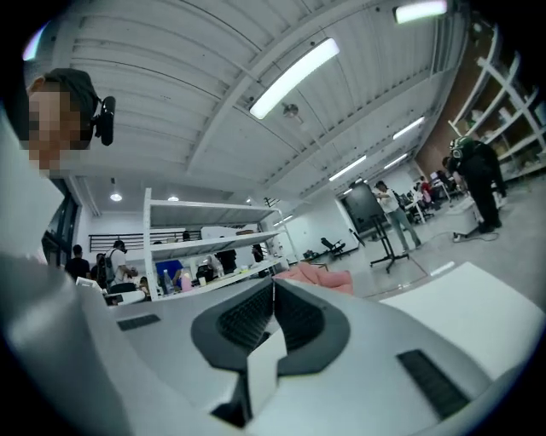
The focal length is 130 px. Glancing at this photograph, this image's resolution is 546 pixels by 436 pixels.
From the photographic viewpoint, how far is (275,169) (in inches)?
115.20

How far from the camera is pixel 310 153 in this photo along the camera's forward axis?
8.314ft

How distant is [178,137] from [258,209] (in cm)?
156.6

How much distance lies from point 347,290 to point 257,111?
2153mm

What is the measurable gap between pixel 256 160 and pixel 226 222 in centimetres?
135.6

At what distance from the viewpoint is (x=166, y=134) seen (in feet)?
4.050

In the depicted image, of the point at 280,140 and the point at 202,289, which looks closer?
the point at 202,289

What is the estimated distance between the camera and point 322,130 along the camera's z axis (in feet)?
7.174

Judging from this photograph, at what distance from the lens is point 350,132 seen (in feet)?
7.802

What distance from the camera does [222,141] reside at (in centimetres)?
175.3

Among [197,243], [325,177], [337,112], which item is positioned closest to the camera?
[197,243]

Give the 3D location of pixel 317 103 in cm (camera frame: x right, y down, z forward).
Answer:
(69.7, -177.8, 159.4)

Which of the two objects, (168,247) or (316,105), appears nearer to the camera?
(168,247)

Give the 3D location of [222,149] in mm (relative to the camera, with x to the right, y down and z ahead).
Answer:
(-843, -1082, 1887)

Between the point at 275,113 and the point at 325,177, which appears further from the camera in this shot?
the point at 325,177

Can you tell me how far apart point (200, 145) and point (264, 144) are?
1113 millimetres

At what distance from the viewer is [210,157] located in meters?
1.915

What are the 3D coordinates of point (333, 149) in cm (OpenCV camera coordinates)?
(150.3, -165.1, 283.3)

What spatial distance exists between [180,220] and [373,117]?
412.8 centimetres

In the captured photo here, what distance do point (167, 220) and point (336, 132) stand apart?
317.5 cm

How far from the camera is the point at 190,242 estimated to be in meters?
1.010

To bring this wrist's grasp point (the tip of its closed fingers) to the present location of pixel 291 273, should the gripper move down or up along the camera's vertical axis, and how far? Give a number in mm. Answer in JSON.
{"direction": "down", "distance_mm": 686}

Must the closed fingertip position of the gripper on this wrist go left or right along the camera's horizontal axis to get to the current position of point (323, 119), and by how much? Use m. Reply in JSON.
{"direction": "right", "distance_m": 0.916}

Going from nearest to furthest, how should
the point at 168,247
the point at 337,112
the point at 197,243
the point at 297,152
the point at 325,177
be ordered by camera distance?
the point at 168,247
the point at 197,243
the point at 337,112
the point at 297,152
the point at 325,177

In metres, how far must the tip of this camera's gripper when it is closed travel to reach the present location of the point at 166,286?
1.271

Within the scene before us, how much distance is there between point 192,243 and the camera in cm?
101.9

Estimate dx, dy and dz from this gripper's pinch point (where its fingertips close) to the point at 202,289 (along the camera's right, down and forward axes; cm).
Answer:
(-58.3, 56.8, 79.3)
